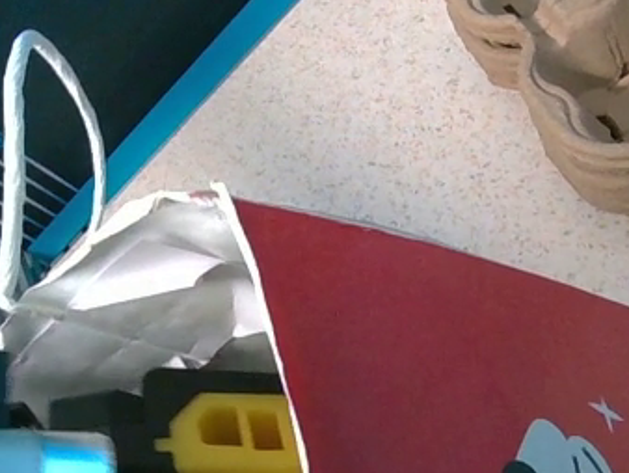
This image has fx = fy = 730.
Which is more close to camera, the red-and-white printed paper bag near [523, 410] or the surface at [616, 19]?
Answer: red-and-white printed paper bag near [523, 410]
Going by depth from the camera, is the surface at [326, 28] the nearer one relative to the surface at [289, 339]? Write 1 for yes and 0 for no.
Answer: 0
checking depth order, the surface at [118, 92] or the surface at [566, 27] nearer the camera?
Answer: surface at [566, 27]
